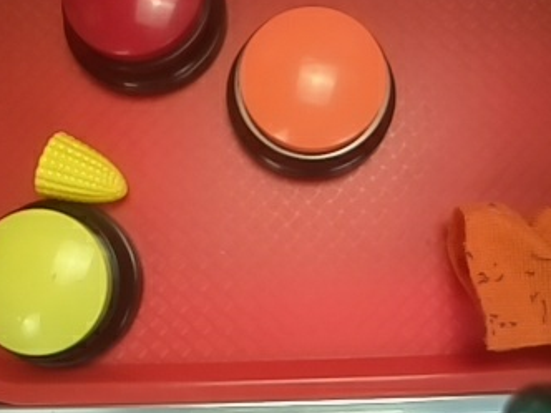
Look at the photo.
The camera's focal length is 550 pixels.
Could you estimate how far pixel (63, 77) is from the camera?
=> I'd say 12.1 inches.
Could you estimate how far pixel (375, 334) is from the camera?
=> I'd say 11.1 inches.
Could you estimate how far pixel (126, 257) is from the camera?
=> I'd say 10.9 inches.
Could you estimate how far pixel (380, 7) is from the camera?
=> I'd say 12.3 inches.
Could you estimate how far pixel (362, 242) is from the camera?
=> I'd say 11.4 inches.
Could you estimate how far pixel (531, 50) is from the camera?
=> I'd say 12.2 inches.
